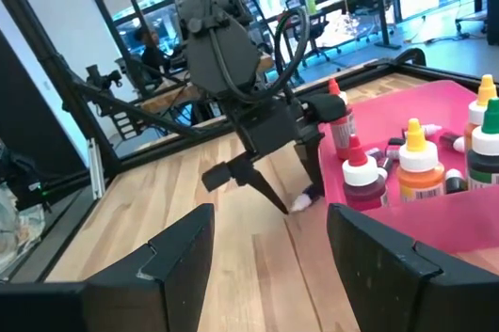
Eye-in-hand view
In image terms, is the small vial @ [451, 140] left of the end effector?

No.

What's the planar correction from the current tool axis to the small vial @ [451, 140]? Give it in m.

Right by 0.238 meters, down by 0.042 meters.

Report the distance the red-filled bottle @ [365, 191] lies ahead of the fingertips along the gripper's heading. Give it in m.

0.161 meters.

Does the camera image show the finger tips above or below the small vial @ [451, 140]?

Below.

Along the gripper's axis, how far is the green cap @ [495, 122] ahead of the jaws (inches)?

5.4 inches.

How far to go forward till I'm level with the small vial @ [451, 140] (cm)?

26.8 centimeters.

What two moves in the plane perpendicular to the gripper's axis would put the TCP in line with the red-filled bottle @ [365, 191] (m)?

Right by 0.096 meters, down by 0.061 meters.

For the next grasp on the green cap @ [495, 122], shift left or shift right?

Right.

